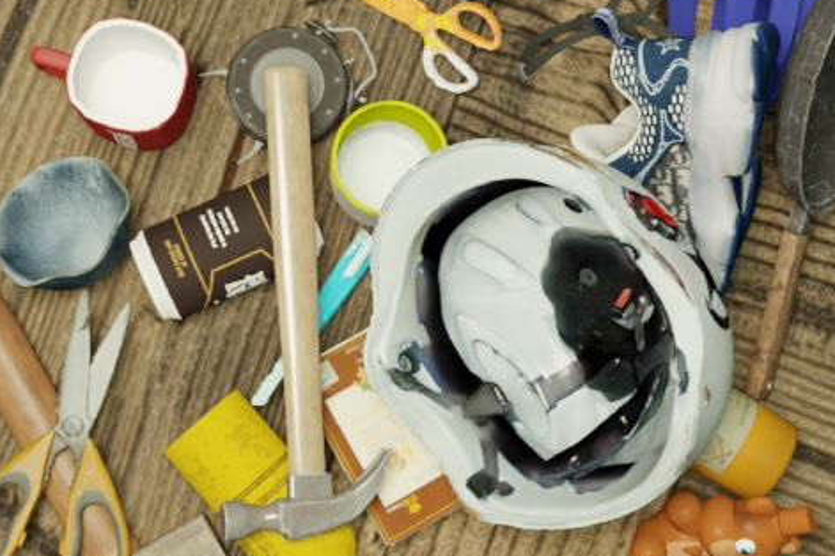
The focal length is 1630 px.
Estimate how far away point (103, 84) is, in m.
1.147
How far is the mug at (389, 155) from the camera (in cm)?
118.6
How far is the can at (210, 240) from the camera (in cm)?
119.0
